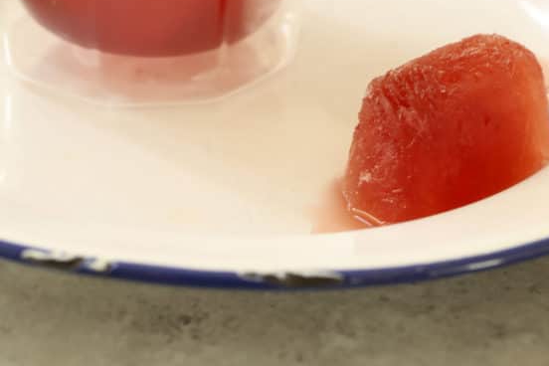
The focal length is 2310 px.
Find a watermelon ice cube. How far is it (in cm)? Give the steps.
Pixel: (449, 130)
Endpoints: (345, 196), (542, 73)
Apparent size = sqrt((542 - 345)**2 + (196 - 73)**2) = 232 px
Real size ~ 4.3 cm
Distance from the camera = focal length * real size / apparent size = 2310 * 4.3 / 232 = 42.8 cm
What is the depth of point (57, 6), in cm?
46.9
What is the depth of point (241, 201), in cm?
42.6
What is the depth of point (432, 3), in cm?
49.4
